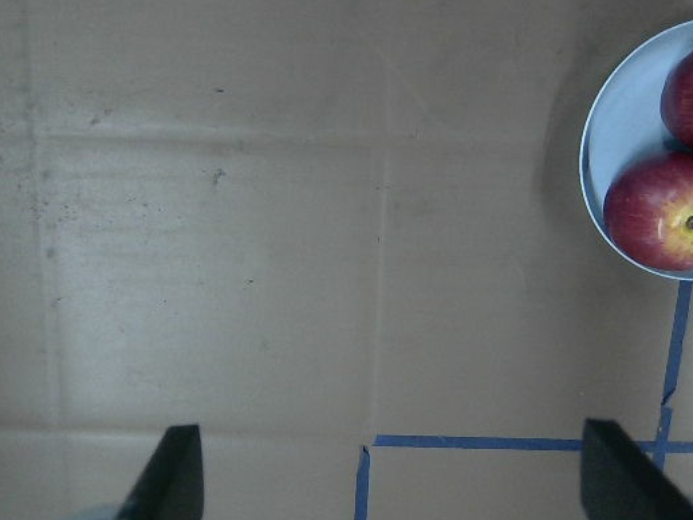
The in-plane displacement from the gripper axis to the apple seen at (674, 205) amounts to 0.20 m to the right and 0.04 m up.
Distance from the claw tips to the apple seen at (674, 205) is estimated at 0.31 m.
